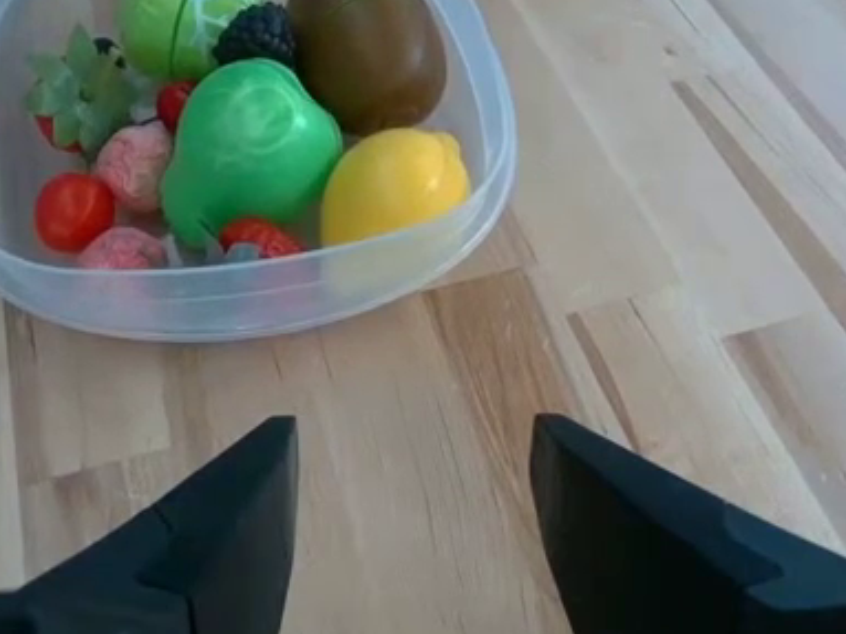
At full length, the yellow lemon seen at (x=398, y=180) measures close to 4.4 centimetres.
The span of the yellow lemon seen at (x=398, y=180) from edge to edge is 2.9 centimetres.
The vector from the produce seen at (x=365, y=23) to the yellow lemon seen at (x=398, y=180) has a length of 5.9 centimetres.
